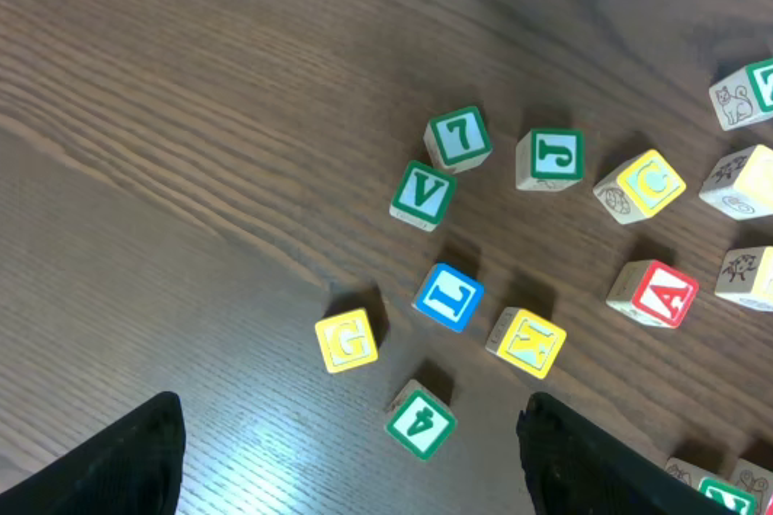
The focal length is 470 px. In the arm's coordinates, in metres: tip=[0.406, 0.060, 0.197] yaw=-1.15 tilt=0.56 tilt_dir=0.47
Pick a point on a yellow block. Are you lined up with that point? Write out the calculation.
Yellow block: at (342, 330)
Where the gripper would land: (353, 346)
Gap right in the picture ≈ -0.006 m
Gap up in the picture ≈ 0.008 m
Picture right, in the arm's axes = (cos(yaw), sin(yaw)) = (cos(-1.15), sin(-1.15)) = (0.408, -0.913)
Picture up, in the arm's axes = (-sin(yaw), cos(yaw)) = (0.913, 0.408)
Move = gap right · picture right + gap up · picture up = -0.006 · (0.408, -0.913) + 0.008 · (0.913, 0.408) = (0.005, 0.009) m
Goal = tip + move = (0.406, 0.060) + (0.005, 0.009) = (0.411, 0.069) m
Distance to move = √(0.005² + 0.009²) = 0.010 m
Lined up (within 0.02 m)? 0.010 < 0.02, so yes
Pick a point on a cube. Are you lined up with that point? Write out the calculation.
Cube: at (756, 178)
Where the gripper would land: (353, 346)
Gap right in the picture ≈ 0.228 m
Gap up in the picture ≈ 0.097 m
Picture right, in the arm's axes = (cos(yaw), sin(yaw)) = (cos(-1.15), sin(-1.15)) = (0.408, -0.913)
Picture up, in the arm's axes = (-sin(yaw), cos(yaw)) = (0.913, 0.408)
Move = gap right · picture right + gap up · picture up = 0.228 · (0.408, -0.913) + 0.097 · (0.913, 0.408) = (0.182, -0.169) m
Goal = tip + move = (0.406, 0.060) + (0.182, -0.169) = (0.588, -0.109) m
Distance to move = √(0.182² + (-0.169)²) = 0.248 m
Lined up (within 0.02 m)? 0.248 ≥ 0.02, so no
